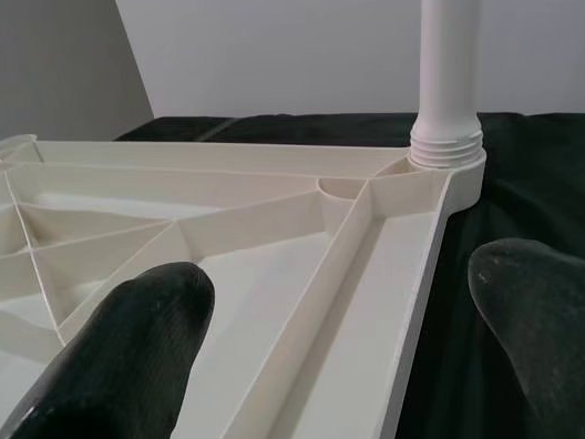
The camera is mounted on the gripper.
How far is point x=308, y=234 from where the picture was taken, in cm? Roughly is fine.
~32 cm.
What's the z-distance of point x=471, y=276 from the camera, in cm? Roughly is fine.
~10 cm.
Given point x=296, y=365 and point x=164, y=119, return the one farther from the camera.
Point x=164, y=119.
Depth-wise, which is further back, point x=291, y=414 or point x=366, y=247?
Point x=366, y=247.
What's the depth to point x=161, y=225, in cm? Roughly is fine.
~30 cm.
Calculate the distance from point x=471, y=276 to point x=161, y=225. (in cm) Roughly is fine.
~24 cm.
